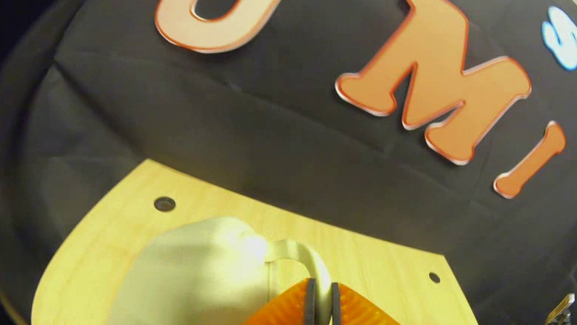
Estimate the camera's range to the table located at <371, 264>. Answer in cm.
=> 62.5 centimeters
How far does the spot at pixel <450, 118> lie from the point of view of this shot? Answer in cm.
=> 40.3 centimeters
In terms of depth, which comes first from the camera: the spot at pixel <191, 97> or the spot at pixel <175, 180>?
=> the spot at pixel <191, 97>
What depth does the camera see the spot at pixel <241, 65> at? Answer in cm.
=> 42.3 centimeters
